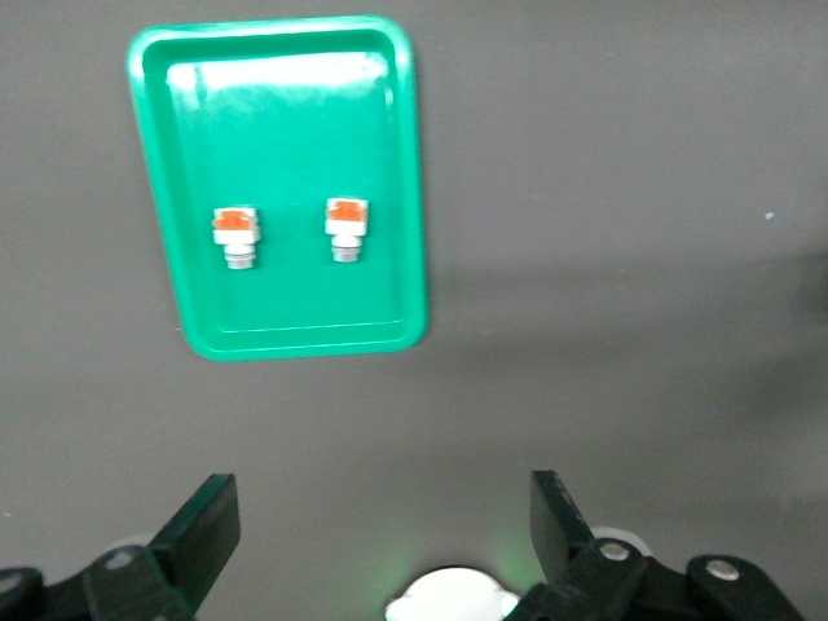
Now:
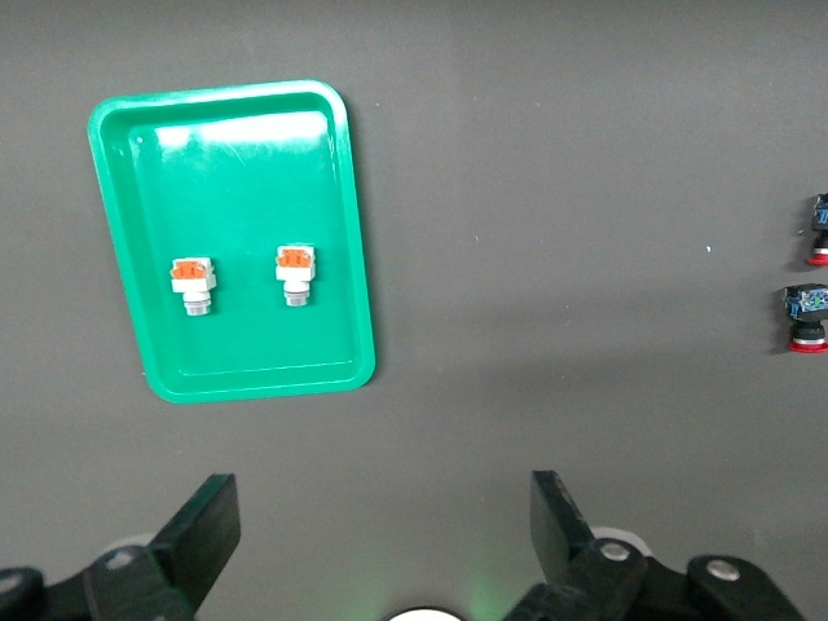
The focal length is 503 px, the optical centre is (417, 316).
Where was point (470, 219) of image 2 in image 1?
[530, 176]
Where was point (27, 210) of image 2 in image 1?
[56, 150]
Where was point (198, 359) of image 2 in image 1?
[238, 315]
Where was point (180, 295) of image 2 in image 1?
[222, 247]
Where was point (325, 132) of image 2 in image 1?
[384, 76]
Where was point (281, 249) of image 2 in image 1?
[332, 201]
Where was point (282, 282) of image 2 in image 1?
[331, 236]
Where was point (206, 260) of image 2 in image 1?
[251, 211]
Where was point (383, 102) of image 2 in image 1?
[448, 46]
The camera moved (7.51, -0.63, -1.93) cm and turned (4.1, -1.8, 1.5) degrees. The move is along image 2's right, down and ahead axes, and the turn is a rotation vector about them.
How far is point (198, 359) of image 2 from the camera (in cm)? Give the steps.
Match in image 1: (238, 315)
Lens distortion: small
With the camera's turn undone = (238, 315) rotated by (-4.1, 1.8, -1.5) degrees = (256, 355)
Disparity in x = 256 − 198 = 58 px
Pixels from centre = 256 − 417 = -161 px
Depth = (focal length × move right − pixels from centre × move ahead) / disparity = (503 × 7.51 − (-161) × (-1.93)) / 58 = (3777.53 − 310.73) / 58 = 3466.8 / 58 = 59.8 cm
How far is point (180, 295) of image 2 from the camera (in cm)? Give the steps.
Match in image 1: (222, 247)
Lens distortion: small
With the camera's turn undone = (222, 247) rotated by (-4.1, 1.8, -1.5) degrees = (240, 289)
Disparity in x = 240 − 180 = 60 px
Pixels from centre = 240 − 417 = -177 px
Depth = (focal length × move right − pixels from centre × move ahead) / disparity = (503 × 7.51 − (-177) × (-1.93)) / 60 = (3777.53 − 341.61) / 60 = 3435.92 / 60 = 57.3 cm
